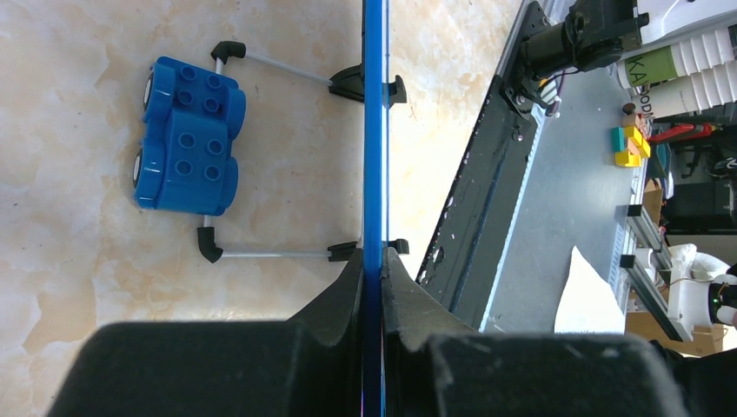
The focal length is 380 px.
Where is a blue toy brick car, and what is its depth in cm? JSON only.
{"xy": [185, 168], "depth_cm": 21.7}
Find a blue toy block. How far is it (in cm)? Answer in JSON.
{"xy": [618, 132], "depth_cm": 78.4}
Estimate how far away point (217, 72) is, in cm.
26.7
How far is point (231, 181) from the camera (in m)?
0.240
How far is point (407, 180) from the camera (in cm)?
38.9
